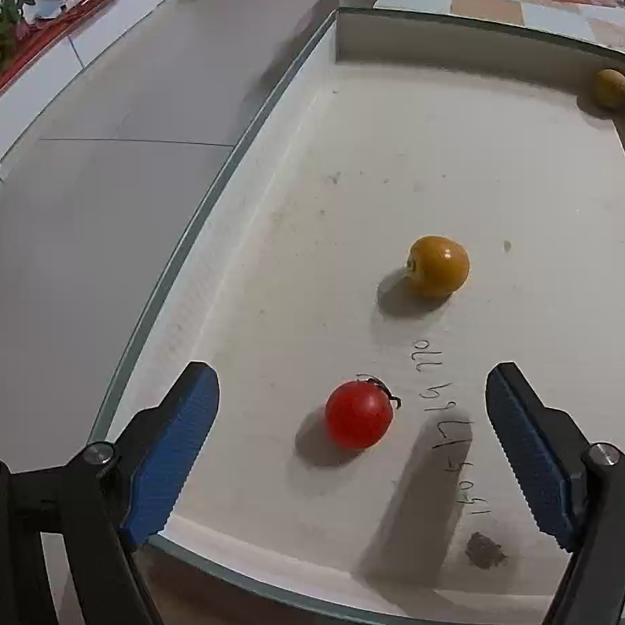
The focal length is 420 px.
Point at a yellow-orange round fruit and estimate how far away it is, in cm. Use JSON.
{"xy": [437, 266], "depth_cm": 13.8}
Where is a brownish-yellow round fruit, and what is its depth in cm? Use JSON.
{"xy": [612, 88], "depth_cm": 20.7}
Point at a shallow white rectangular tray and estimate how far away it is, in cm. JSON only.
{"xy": [485, 27], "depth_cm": 22.6}
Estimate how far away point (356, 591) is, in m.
0.09
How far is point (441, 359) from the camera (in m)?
0.14
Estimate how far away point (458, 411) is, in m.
0.13
